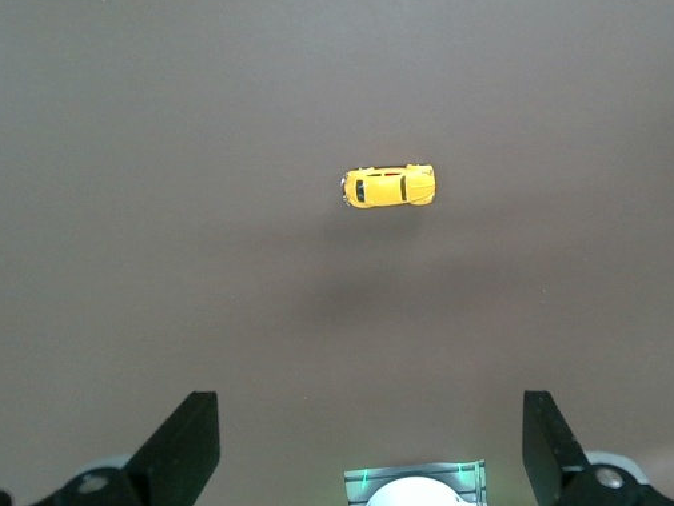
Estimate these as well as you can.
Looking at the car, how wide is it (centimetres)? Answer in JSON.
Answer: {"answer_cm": 4.5}
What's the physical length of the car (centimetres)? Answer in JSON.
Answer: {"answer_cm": 10.8}
